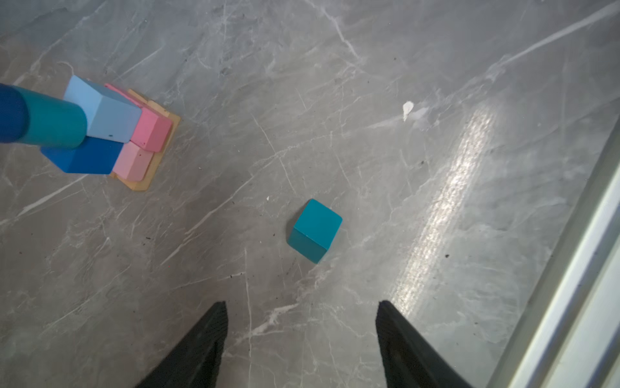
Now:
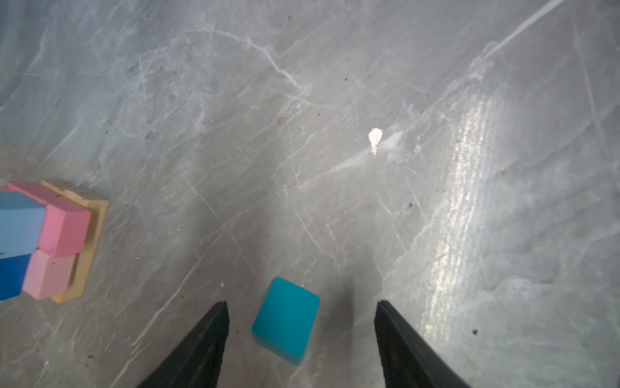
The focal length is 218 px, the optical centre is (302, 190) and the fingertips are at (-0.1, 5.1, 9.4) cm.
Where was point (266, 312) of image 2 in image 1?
[305, 218]
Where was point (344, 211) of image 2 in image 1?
[372, 159]
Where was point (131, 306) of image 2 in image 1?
[189, 204]
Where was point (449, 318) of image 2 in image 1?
[431, 244]
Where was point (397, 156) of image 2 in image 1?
[420, 125]
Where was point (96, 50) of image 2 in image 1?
out of view
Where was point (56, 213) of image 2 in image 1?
[150, 116]
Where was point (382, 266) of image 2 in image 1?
[393, 203]
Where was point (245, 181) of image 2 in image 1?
[300, 123]
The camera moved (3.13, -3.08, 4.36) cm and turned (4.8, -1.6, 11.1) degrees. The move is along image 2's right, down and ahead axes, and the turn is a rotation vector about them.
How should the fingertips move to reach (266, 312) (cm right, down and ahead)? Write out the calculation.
In image 1: (305, 218)
Lens distortion: small
Corrected for the turn = (305, 218) rotated by (-4.8, 1.6, -11.1) degrees = (318, 235)
Parallax in y = 235 - 312 = -77 px
Pixels from centre = 235 - 190 = 45 px
Depth = (focal length · move down - pixels from centre · move ahead) / parallax = (218 · (-3.08) - 45 · 4.36) / (-77) = (-671.44 - 196.2) / (-77) = -867.64 / (-77) = 11.3 cm
Right of the camera ≈ -1.8 cm
Down from the camera ≈ 5.9 cm
Offset = (right, down, depth) - fingertips = (-1.8, 5.9, 11.3) - (-0.1, 5.1, 9.4) = (-1.7, 0.8, 1.9) cm
Between the fingers? maybe
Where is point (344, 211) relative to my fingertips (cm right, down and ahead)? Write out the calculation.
In image 1: (372, 159)
Lens distortion: small
Corrected for the turn = (372, 159) rotated by (-4.8, 1.6, -11.1) degrees = (372, 164)
Parallax in y = 164 - 211 = -47 px
Pixels from centre = 164 - 190 = -26 px
Depth = (focal length · move down - pixels from centre · move ahead) / parallax = (218 · (-3.08) - (-26) · 4.36) / (-47) = (-671.44 - (-113.36)) / (-47) = -558.08 / (-47) = 11.9 cm
Right of the camera = (x - centre x) · depth / focal length = (344 - 302) · 11.9 / 218 = 2.3 cm
Down from the camera = (y - centre y) · depth / focal length = (211 - 190) · 11.9 / 218 = 1.1 cm
Offset = (right, down, depth) - fingertips = (2.3, 1.1, 11.9) - (-0.1, 5.1, 9.4) = (2.4, -4.0, 2.5) cm
Between the fingers? no
